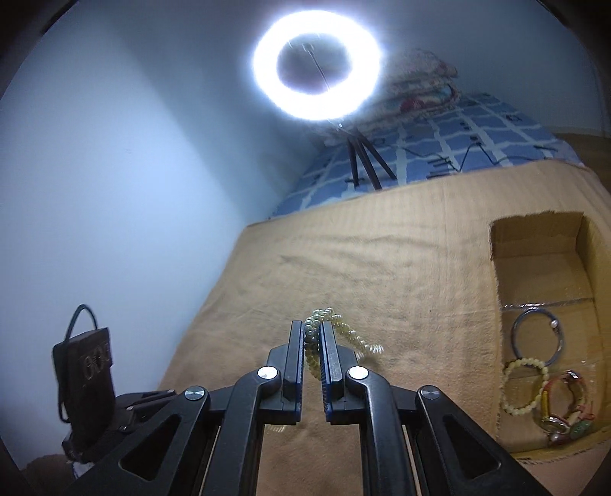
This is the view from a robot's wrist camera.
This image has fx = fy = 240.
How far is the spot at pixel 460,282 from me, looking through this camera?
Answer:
About 10.3 inches from the camera.
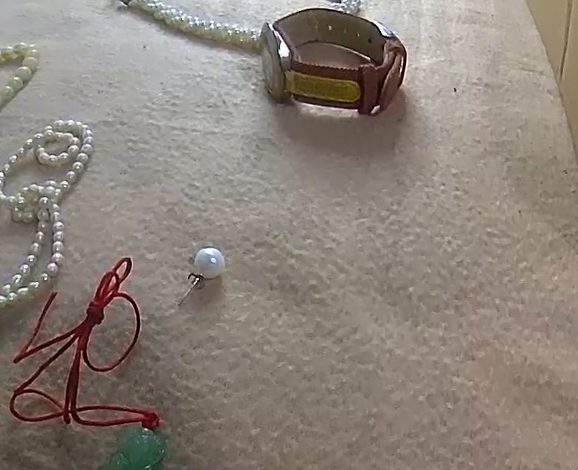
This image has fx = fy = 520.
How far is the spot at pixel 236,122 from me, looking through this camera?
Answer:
About 7.6 inches from the camera.
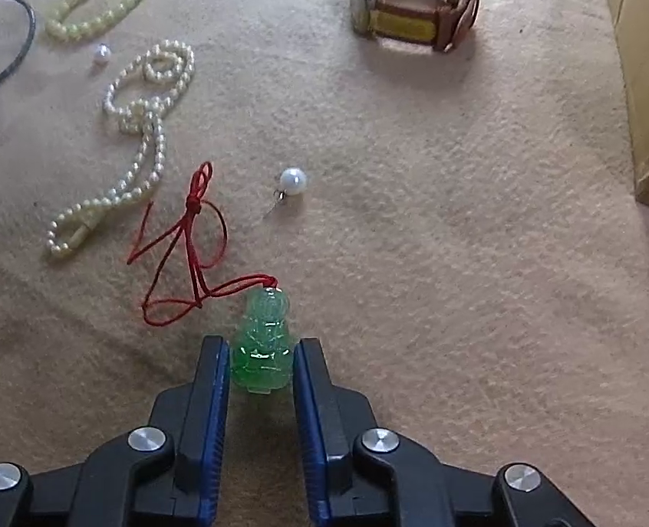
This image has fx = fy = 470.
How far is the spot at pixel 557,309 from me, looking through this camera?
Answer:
About 5.4 inches from the camera.
